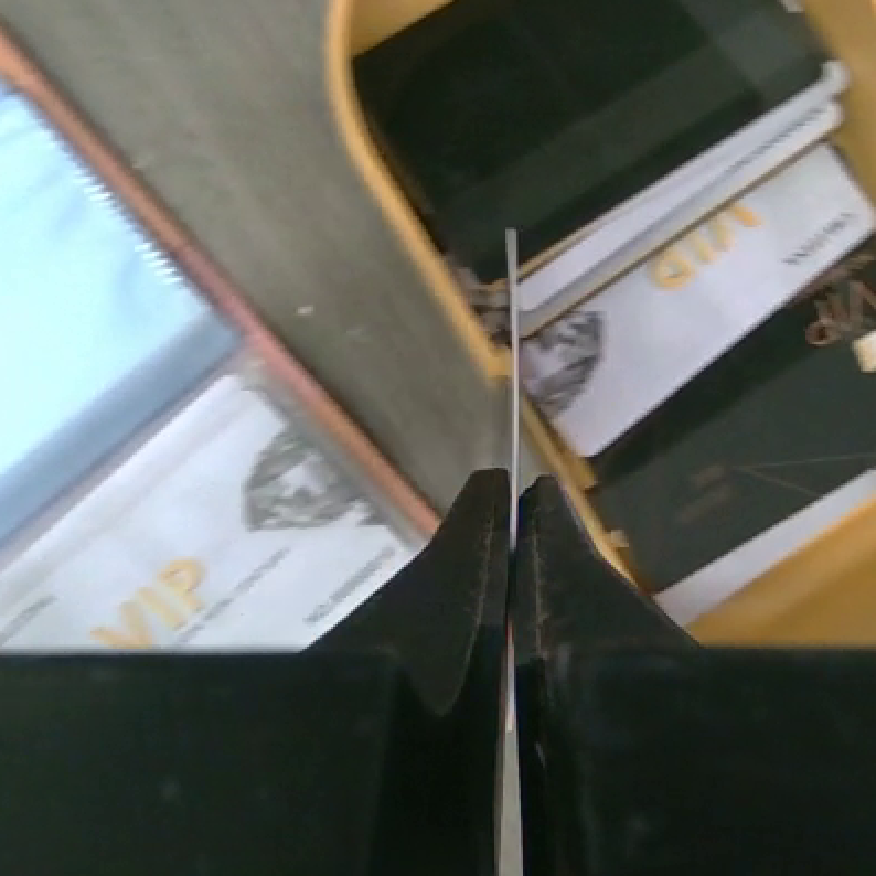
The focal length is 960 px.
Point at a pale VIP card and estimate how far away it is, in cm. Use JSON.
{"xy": [634, 343], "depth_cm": 20.6}
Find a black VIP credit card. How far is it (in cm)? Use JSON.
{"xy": [627, 45], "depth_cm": 19.3}
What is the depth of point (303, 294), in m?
0.21
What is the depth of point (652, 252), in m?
0.20
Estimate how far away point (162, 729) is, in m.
0.03
